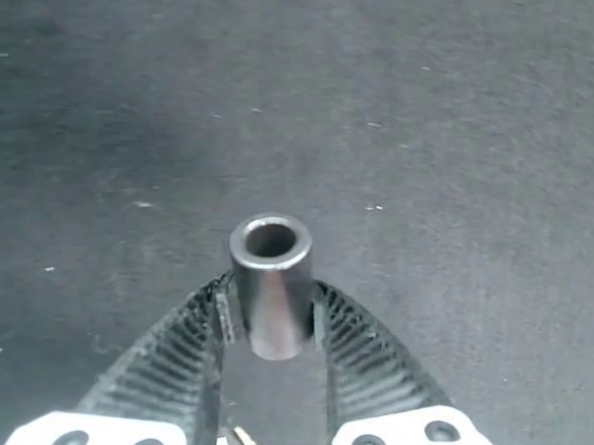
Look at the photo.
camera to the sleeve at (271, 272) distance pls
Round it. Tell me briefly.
It's 10cm away.
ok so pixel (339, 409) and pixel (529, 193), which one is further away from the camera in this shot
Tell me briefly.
Pixel (529, 193) is the farther one.
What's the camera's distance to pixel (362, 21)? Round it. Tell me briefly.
Roughly 18cm from the viewpoint.
